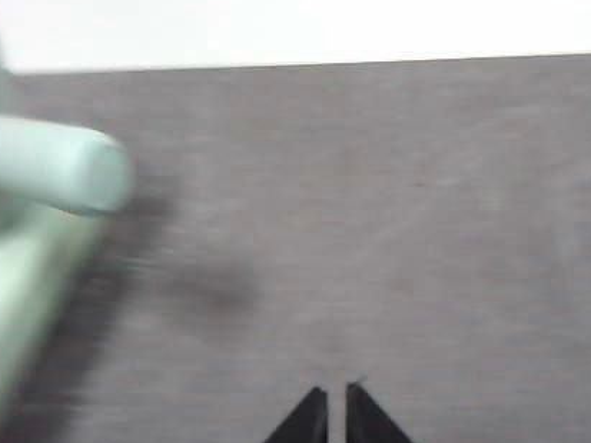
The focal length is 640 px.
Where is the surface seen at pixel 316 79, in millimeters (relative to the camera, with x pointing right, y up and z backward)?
(22, 144, -660)

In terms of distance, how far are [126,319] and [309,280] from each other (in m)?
0.099

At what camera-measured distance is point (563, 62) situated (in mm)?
667

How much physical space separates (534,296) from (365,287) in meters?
0.089

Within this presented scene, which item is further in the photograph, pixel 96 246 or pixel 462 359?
pixel 96 246

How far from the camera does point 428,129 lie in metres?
0.534

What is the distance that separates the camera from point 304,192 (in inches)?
17.79

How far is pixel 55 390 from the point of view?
299mm

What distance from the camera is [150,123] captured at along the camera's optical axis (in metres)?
0.581

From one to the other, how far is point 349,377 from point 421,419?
39 millimetres

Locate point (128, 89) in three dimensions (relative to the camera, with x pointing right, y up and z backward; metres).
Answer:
(-0.166, 0.131, -0.663)

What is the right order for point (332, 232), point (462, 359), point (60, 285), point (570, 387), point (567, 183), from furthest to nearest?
point (567, 183) → point (332, 232) → point (60, 285) → point (462, 359) → point (570, 387)

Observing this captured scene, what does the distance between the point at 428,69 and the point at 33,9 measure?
0.412m

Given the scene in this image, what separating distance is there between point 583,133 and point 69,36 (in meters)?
0.523

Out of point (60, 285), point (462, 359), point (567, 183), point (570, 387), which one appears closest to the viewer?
point (570, 387)

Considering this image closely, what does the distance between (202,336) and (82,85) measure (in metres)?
0.445

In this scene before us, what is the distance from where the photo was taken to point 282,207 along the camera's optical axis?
433 mm

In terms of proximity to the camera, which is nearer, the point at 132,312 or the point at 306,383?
the point at 306,383

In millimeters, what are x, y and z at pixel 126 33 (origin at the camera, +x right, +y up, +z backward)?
(-177, 197, -704)

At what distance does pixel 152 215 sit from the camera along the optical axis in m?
0.436

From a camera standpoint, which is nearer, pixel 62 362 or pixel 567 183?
pixel 62 362

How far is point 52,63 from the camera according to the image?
725mm

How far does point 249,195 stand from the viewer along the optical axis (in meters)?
0.453
